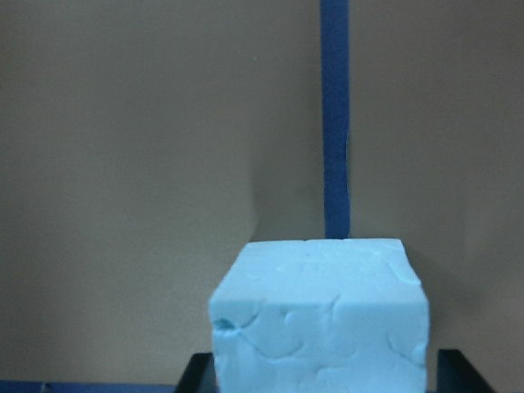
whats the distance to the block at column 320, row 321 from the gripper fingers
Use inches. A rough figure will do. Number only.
2
